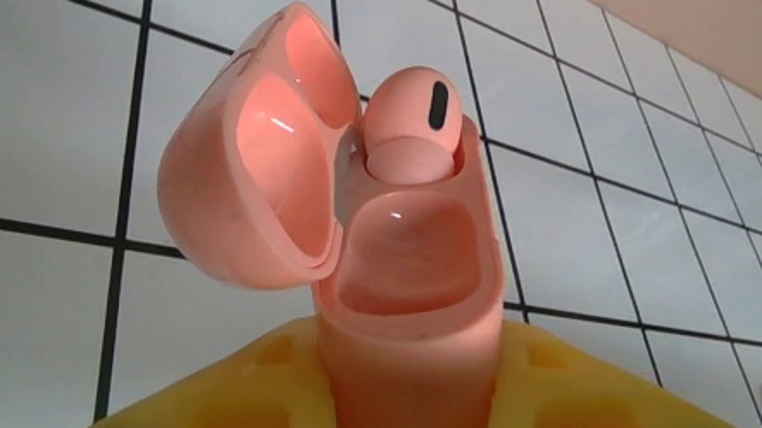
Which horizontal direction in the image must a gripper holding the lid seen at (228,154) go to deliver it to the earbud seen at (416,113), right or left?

Right.

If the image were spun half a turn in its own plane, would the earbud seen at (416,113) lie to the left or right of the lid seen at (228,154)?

Left.

